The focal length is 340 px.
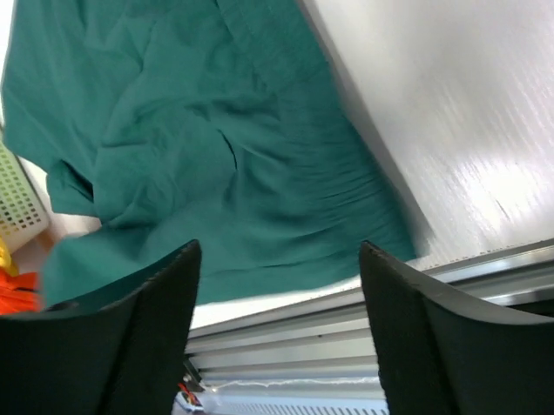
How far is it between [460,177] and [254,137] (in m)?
0.148

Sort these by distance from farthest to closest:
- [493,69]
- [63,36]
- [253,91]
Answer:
[63,36], [253,91], [493,69]

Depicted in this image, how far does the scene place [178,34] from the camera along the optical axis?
0.846 feet

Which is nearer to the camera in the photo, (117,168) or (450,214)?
(450,214)

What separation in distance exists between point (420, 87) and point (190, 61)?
0.170 meters

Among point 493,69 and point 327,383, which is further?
point 327,383

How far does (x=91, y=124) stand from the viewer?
1.340 ft

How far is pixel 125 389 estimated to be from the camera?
0.080 meters

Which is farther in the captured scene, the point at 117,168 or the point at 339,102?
the point at 117,168

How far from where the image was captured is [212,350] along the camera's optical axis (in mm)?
501

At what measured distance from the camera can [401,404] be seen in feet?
0.322

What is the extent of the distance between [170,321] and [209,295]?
0.301m

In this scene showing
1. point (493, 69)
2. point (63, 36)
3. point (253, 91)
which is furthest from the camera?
point (63, 36)

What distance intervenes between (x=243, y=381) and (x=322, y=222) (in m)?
0.338

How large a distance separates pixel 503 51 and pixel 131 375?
219 millimetres

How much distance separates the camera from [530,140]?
0.608 ft

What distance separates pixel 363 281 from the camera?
0.143 meters

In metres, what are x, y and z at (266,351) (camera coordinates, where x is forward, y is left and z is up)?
(0.419, 0.013, -0.178)

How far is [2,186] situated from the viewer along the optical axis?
1.904ft

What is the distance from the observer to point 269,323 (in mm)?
393

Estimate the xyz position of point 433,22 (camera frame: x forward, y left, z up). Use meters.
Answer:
(0.189, -0.088, 0.104)

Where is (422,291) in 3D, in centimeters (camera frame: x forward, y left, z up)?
(9.0, -3.9, -2.2)

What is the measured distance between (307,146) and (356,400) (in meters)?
0.281
